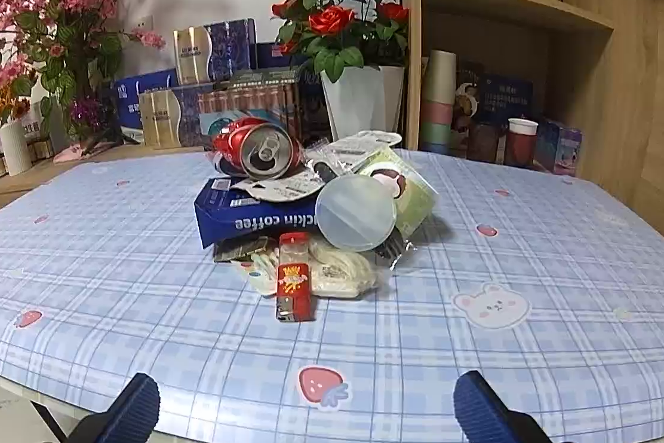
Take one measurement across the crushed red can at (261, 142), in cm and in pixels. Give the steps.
Actual size ≈ 5.7 cm
Edges: (239, 170), (277, 124)
Apparent size = sqrt((277 - 239)^2 + (170 - 124)^2) = 60 px
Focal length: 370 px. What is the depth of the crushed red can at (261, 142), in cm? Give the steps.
Depth = focal length * actual size / apparent size = 370 * 5.7 / 60 = 35.1 cm
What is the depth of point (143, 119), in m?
0.92
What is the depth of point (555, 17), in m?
0.48
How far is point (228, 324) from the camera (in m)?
0.25
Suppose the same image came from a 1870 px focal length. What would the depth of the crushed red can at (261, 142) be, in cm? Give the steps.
Depth = focal length * actual size / apparent size = 1870 * 5.7 / 60 = 177.7 cm
